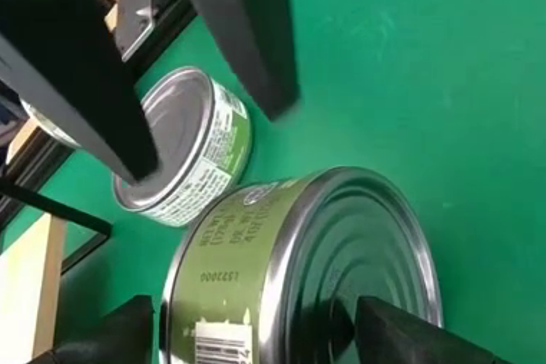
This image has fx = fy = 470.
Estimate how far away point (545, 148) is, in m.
0.14
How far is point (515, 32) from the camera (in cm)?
15.6
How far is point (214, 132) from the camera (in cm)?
22.4
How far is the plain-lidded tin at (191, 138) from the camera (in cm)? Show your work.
Real span ≈ 7.5 cm
Opposite edges: (161, 220), (213, 82)
Apparent span = √((213 − 161)² + (220 − 82)²) = 147 px
Depth = focal length × real span ÷ apparent span = 470 × 7.5 ÷ 147 = 24.0 cm
